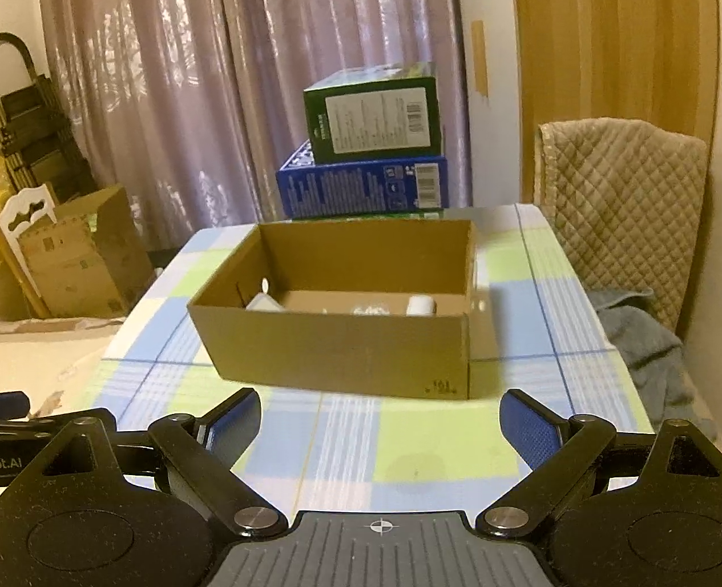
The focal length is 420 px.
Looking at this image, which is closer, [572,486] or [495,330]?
[572,486]

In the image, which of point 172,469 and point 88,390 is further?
point 88,390

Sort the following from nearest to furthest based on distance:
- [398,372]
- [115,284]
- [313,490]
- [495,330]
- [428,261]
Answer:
[313,490] → [398,372] → [495,330] → [428,261] → [115,284]

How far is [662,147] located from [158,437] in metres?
0.969

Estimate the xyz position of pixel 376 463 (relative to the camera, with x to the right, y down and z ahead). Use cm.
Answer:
(1.6, 18.0, 42.9)

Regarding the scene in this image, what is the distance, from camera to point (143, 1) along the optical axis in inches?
52.12

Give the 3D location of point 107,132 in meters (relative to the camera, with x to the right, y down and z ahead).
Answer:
(-1.216, -0.762, 1.677)

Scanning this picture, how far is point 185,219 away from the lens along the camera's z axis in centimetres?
194.0

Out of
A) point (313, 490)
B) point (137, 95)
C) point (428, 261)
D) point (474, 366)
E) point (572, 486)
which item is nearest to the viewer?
point (572, 486)

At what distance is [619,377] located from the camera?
1.491ft

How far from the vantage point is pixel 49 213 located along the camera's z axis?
137.4cm

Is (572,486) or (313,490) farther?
(313,490)

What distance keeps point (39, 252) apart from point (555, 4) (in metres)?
1.674

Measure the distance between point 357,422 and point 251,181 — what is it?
1.494m

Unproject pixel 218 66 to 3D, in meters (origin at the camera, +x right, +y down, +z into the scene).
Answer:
(-0.588, -0.919, 1.501)

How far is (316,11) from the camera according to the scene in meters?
1.358

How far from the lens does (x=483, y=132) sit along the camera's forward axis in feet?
3.987

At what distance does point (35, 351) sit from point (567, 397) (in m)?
1.577

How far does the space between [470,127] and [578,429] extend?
157.7cm

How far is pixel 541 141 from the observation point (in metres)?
0.762

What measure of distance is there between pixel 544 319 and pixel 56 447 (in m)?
0.598

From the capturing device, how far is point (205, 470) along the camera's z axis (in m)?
0.071

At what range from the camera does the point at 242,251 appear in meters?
0.613
